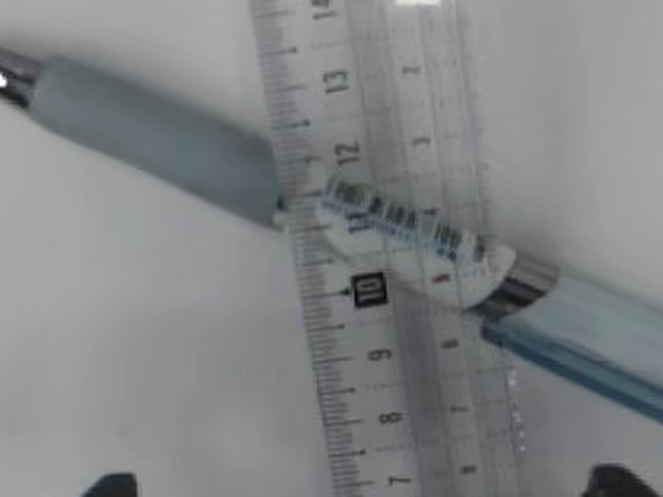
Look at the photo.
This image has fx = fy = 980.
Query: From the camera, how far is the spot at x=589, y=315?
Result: About 146 millimetres.
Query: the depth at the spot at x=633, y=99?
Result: About 147 millimetres.
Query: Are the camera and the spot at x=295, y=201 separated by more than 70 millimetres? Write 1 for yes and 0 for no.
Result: 1
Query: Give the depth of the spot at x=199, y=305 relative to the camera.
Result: About 157 millimetres.
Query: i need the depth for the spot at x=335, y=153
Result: About 144 millimetres.
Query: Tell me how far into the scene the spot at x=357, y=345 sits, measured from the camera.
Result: About 149 millimetres.
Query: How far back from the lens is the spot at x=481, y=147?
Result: About 150 millimetres.
